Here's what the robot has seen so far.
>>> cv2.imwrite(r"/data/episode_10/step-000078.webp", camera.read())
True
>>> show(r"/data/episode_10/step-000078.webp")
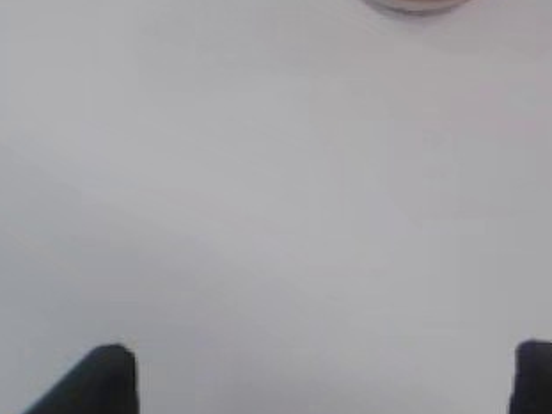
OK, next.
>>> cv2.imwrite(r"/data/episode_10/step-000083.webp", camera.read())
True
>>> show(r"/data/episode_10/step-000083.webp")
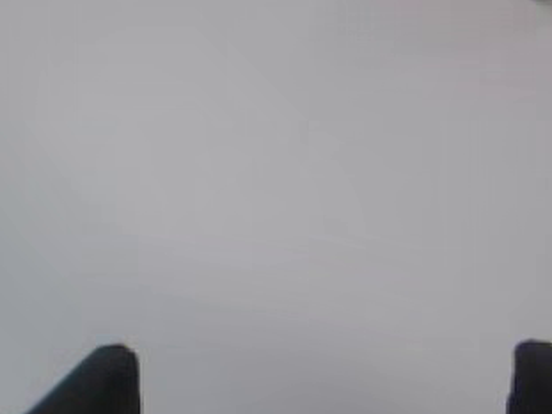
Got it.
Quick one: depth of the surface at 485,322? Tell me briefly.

Looks like 13.0 inches.

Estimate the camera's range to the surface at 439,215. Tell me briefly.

13.2 inches.

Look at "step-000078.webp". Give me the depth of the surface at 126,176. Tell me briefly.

About 11.6 inches.

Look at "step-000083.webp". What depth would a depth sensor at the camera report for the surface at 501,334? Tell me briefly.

It's roughly 13.0 inches from the lens.

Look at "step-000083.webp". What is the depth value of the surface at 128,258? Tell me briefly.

13.1 inches, roughly.

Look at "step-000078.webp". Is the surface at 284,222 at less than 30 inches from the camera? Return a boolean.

True

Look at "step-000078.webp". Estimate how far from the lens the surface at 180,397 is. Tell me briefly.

11.6 inches or so.

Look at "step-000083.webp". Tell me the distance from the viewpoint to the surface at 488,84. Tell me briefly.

It's roughly 13.4 inches from the lens.

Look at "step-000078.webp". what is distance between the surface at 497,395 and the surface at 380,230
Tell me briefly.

Roughly 2.9 inches.

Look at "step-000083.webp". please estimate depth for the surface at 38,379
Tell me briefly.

That's 12.9 inches.

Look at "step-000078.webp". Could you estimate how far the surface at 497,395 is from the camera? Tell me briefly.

It's about 12.3 inches away.

